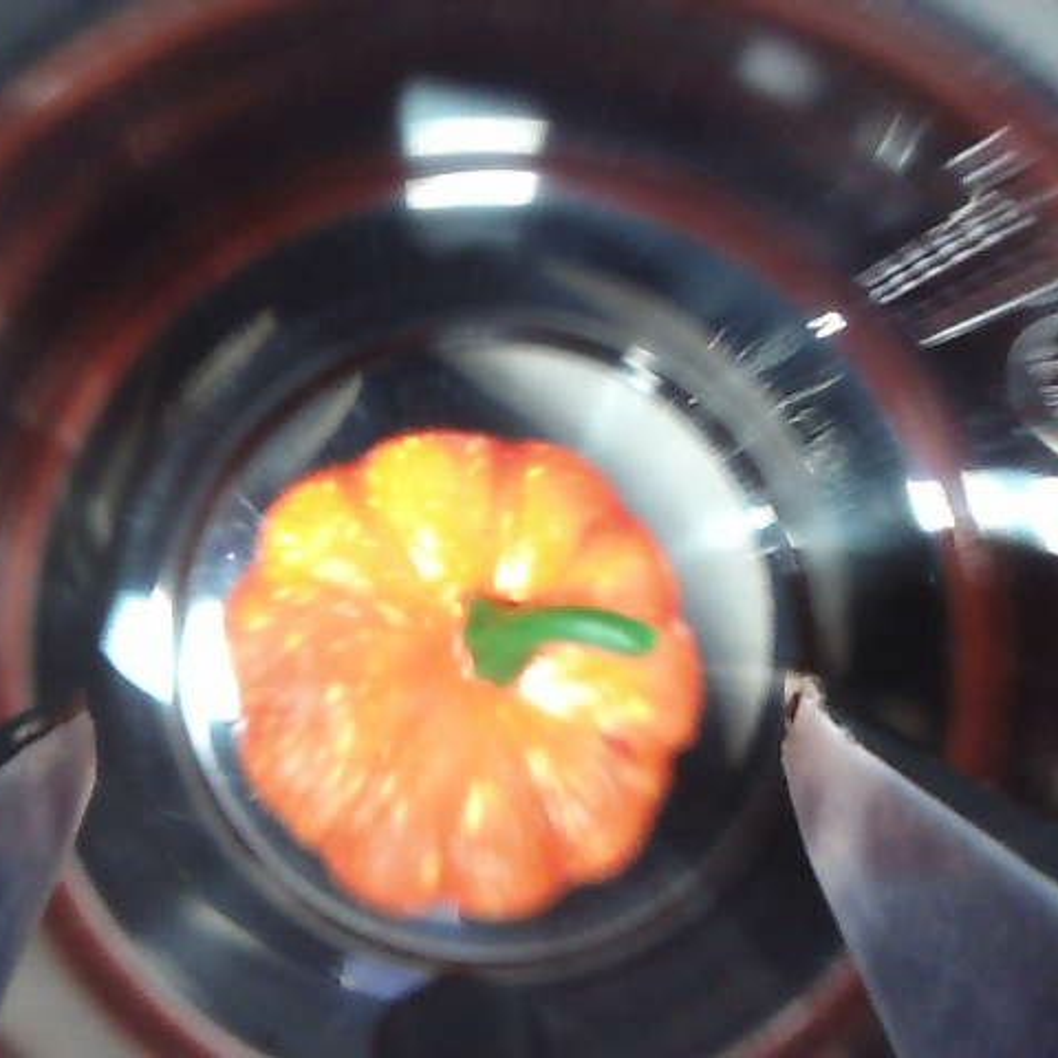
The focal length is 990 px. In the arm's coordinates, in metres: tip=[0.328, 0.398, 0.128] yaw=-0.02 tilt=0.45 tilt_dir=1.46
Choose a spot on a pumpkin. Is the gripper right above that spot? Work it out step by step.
Pumpkin: at (461, 644)
Spot straight below the gripper: (439, 711)
Error right in the picture ≈ 0.003 m
Error up in the picture ≈ 0.009 m
Picture right, in the arm's axes = (cos(yaw), sin(yaw)) = (cos(-0.02), sin(-0.02)) = (1.000, -0.020)
Picture up, in the arm's axes = (-sin(yaw), cos(yaw)) = (0.020, 1.000)
Move = error right * picture right + error up * picture up = 0.003 * (1.000, -0.020) + 0.009 * (0.020, 1.000) = (0.003, 0.009) m
Goal = tip + move = (0.328, 0.398) + (0.003, 0.009) = (0.331, 0.407) m
Length of the move = sqrt(0.003^2 + 0.009^2) = 0.009 m
Lined up (within 0.02 m)? 0.009 < 0.02, so yes
